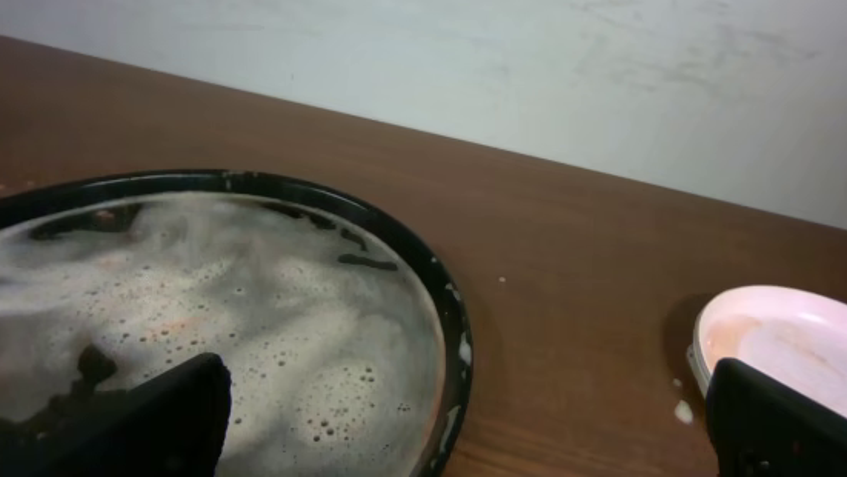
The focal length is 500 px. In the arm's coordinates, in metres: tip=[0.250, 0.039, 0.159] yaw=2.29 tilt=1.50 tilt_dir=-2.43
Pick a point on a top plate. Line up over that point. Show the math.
Top plate: at (840, 354)
Going straight down, the gripper lands: below the picture
Gap right in the picture ≈ 0.307 m
Gap up in the picture ≈ 0.203 m
Picture right, in the arm's axes = (cos(yaw), sin(yaw)) = (cos(2.29), sin(2.29)) = (-0.659, 0.752)
Picture up, in the arm's axes = (-sin(yaw), cos(yaw)) = (-0.752, -0.659)
Move = gap right × picture right + gap up × picture up = 0.307 × (-0.659, 0.752) + 0.203 × (-0.752, -0.659) = (-0.355, 0.097) m
Goal = tip + move = (0.250, 0.039) + (-0.355, 0.097) = (-0.105, 0.136) m
Length of the move = √((-0.355)² + 0.097²) = 0.368 m
Lined up already (within 0.02 m)? 0.368 ≥ 0.02, so no
